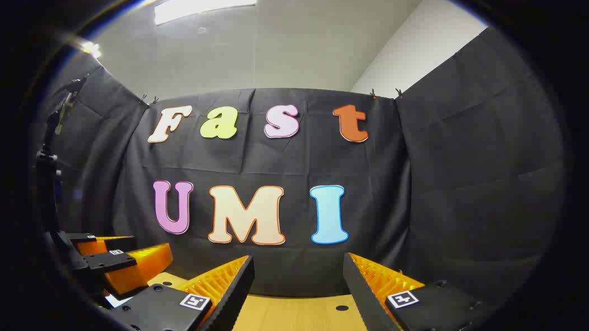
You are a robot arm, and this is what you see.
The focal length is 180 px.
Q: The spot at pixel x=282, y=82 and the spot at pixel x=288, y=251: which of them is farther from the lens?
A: spot at pixel x=282, y=82
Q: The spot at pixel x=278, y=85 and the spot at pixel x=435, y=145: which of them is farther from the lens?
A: spot at pixel x=278, y=85
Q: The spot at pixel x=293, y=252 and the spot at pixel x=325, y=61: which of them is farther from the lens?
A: spot at pixel x=325, y=61
